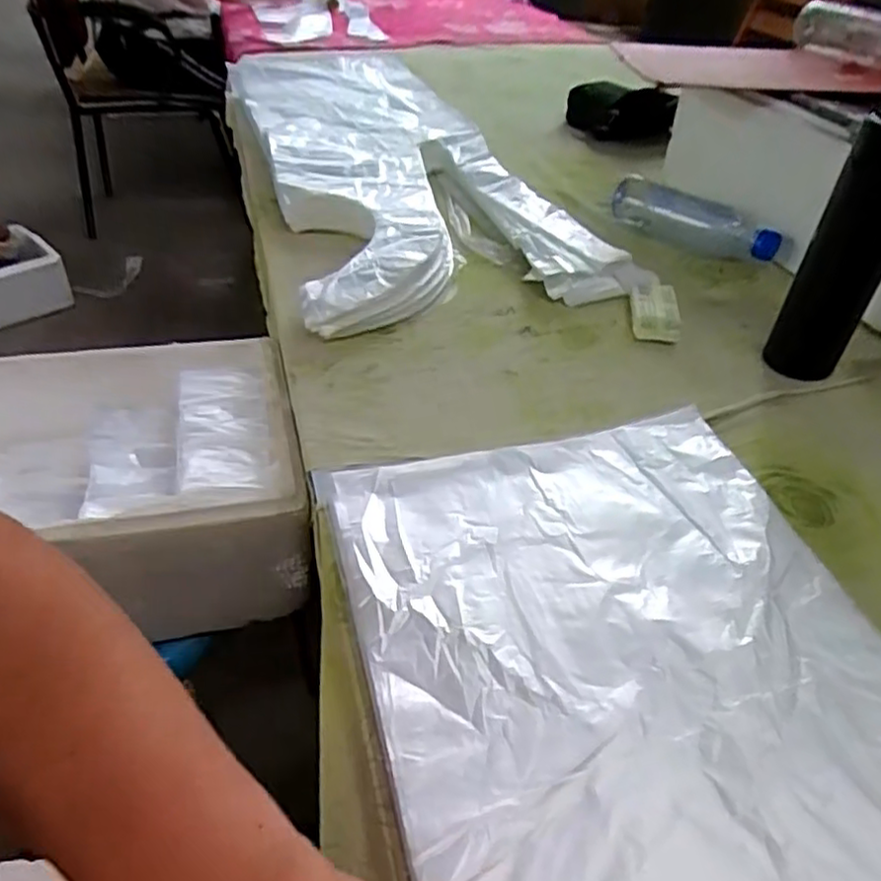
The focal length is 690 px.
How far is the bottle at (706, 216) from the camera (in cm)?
86.3
